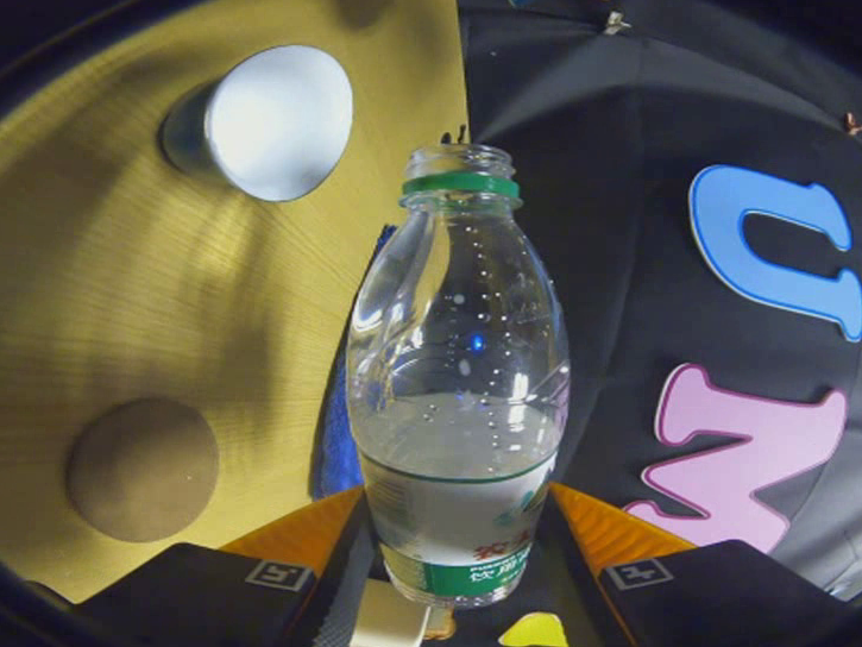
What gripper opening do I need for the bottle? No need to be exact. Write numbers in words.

six centimetres

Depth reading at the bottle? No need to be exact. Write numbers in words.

nine centimetres

